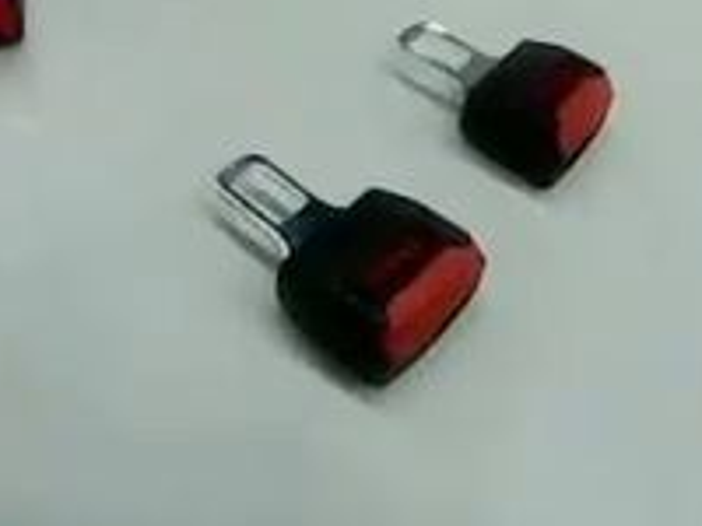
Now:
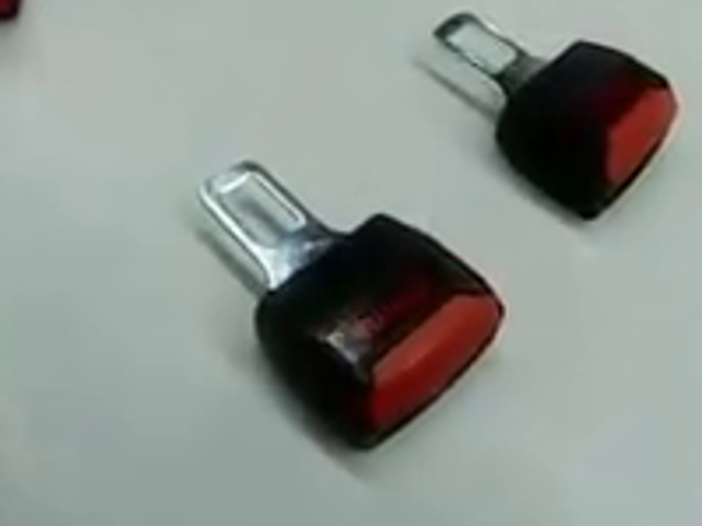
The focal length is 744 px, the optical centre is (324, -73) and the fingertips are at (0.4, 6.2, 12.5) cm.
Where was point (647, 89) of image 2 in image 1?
[586, 78]
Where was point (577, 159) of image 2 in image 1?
[531, 138]
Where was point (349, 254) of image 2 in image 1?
[350, 222]
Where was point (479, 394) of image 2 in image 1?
[469, 337]
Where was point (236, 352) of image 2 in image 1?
[256, 312]
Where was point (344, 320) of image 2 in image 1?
[355, 273]
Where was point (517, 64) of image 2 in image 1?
[473, 64]
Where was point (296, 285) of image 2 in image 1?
[308, 251]
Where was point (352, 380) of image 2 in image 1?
[369, 320]
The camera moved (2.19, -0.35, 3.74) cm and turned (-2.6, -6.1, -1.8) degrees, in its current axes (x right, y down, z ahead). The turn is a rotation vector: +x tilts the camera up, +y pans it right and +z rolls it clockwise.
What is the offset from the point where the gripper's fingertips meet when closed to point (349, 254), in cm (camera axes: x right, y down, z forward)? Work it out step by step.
Match in image 1: (350, 222)
Lens distortion: large, but it mostly cancels out here
With the camera's turn undone = (350, 222) rotated by (2.6, 6.1, 1.8) degrees = (420, 188)
Parallax in x = 420 - 349 = 71 px
Pixels from centre = 420 - 324 = 96 px
Depth = (focal length * move right - pixels from centre * move ahead) / parallax = (744 * 2.19 - 96 * 3.74) / 71 = (1629.36 - 359.04) / 71 = 1270.32 / 71 = 17.9 cm
Right of the camera: about 0.6 cm
Down from the camera: about 8.5 cm
From the fingertips = (right, down, depth) - fingertips = (0.6, 8.5, 17.9) - (0.4, 6.2, 12.5) = (0.2, 2.3, 5.4) cm
Between the fingers? no
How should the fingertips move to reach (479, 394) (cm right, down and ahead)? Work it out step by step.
Match in image 1: (469, 337)
Lens distortion: too large to triangulate
Estimated depth: about 16.3 cm
Right of the camera: about 4.0 cm
Down from the camera: about 12.2 cm
From the fingertips = (right, down, depth) - fingertips = (4.0, 12.2, 16.3) - (0.4, 6.2, 12.5) = (3.6, 6.0, 3.8) cm
Between the fingers? no
